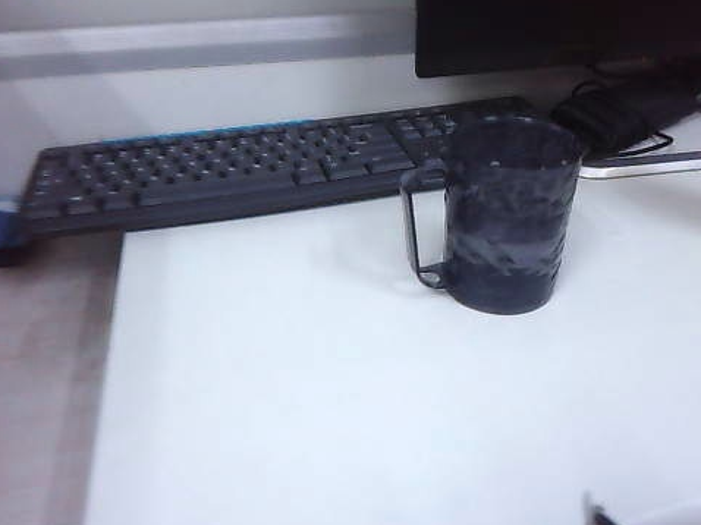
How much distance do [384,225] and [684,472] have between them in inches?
10.46

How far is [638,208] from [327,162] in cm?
24.5

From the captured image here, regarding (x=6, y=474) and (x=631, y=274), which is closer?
(x=6, y=474)

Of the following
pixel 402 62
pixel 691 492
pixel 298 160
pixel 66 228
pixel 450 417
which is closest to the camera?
pixel 691 492

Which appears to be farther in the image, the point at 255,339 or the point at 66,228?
the point at 66,228

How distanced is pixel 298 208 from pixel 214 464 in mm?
242

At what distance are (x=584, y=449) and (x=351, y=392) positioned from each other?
0.390 ft

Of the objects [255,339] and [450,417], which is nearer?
[450,417]

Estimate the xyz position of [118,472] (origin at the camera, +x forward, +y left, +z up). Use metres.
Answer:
(0.309, 0.105, -0.096)

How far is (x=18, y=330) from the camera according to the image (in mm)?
485

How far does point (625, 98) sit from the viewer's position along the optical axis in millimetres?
602

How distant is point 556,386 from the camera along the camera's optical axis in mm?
345

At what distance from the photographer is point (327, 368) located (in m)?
0.363

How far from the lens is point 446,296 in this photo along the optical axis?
0.416m

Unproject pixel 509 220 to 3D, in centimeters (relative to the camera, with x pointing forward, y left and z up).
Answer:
(36.2, -8.8, 2.3)

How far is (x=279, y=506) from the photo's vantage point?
29.0 centimetres

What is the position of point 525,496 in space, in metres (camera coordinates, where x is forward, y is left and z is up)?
(0.288, -0.077, -0.104)

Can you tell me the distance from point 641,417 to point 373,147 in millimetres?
312

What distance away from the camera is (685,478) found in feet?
0.958

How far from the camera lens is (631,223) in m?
0.485

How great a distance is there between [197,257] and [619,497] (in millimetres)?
302

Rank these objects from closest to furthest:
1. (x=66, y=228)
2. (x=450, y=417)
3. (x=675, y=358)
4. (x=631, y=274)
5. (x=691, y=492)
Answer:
(x=691, y=492)
(x=450, y=417)
(x=675, y=358)
(x=631, y=274)
(x=66, y=228)

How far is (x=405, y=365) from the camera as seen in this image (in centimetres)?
36.3
